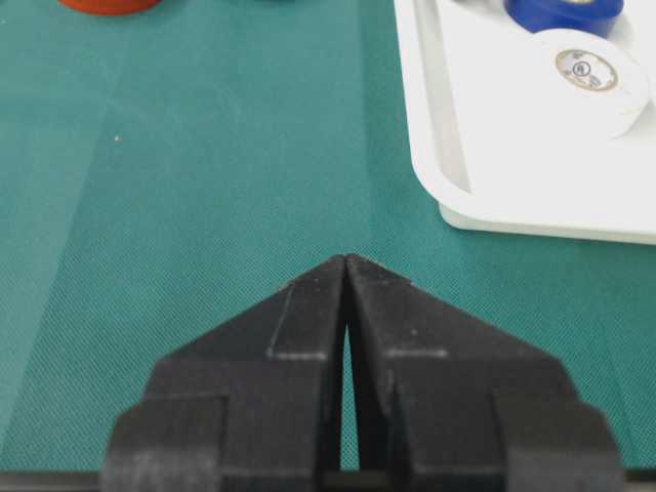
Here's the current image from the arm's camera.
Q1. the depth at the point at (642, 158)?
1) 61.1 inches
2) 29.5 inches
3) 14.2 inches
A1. 3) 14.2 inches

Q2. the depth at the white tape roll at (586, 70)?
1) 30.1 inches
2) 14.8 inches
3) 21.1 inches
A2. 2) 14.8 inches

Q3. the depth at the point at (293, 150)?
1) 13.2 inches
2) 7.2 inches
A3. 1) 13.2 inches

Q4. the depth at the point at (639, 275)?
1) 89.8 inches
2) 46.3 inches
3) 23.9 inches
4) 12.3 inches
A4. 4) 12.3 inches

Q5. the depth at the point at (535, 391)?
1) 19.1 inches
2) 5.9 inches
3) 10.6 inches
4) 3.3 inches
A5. 4) 3.3 inches

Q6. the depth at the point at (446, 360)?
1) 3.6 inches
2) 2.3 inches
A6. 1) 3.6 inches

